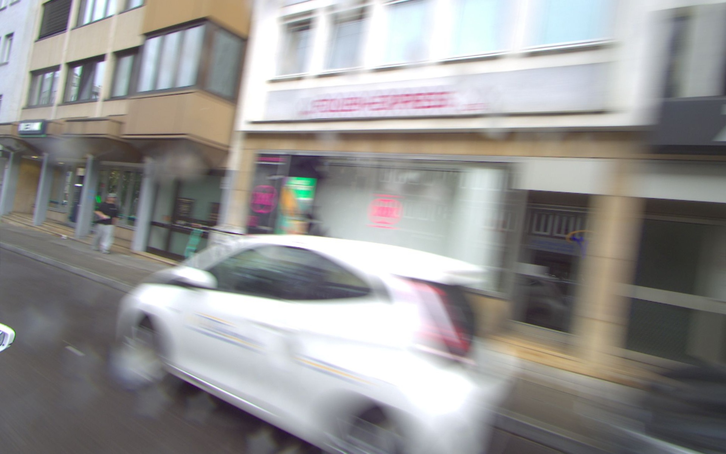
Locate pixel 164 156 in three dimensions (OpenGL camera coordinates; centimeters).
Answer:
(-520, 202, -970)

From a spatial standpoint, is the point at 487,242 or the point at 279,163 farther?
the point at 279,163

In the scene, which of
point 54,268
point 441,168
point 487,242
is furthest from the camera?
point 54,268

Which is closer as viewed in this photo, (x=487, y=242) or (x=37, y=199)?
(x=487, y=242)

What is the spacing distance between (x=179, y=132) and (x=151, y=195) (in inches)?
131

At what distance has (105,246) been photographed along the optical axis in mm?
10452

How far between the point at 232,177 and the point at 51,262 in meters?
4.25

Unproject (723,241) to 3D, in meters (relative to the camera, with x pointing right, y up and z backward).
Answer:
(4.93, -0.05, -5.13)

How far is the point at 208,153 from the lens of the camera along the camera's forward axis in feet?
28.5

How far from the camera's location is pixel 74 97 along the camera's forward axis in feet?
48.5

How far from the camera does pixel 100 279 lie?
23.4 feet

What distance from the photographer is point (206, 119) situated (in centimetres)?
843

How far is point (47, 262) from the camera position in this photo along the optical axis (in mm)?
8258

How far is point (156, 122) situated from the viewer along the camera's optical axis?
29.0 feet

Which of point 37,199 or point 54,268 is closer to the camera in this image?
point 54,268

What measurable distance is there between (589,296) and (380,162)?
13.6 ft

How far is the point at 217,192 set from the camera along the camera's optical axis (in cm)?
929

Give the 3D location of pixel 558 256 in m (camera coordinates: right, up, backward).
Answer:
(4.29, -0.41, -8.24)

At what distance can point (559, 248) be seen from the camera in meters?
8.24

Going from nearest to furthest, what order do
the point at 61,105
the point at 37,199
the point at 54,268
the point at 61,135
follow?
1. the point at 54,268
2. the point at 61,135
3. the point at 61,105
4. the point at 37,199

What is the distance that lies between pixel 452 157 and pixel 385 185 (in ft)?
5.63

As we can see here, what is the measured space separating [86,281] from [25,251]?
130 inches

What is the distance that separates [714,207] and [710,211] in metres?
0.45
